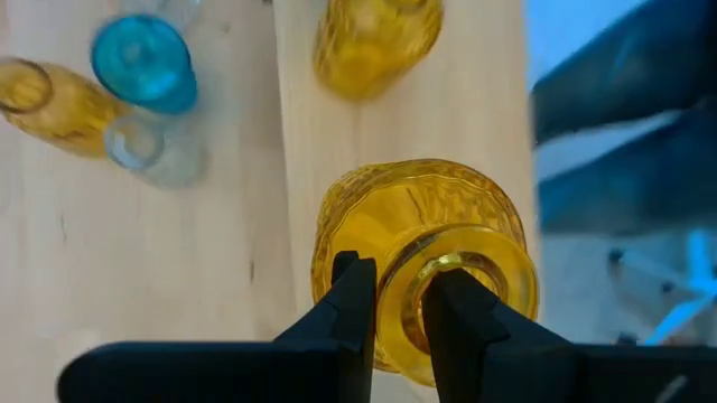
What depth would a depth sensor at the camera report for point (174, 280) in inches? 14.0
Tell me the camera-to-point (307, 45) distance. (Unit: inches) 9.8
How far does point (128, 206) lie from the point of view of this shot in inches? 13.6
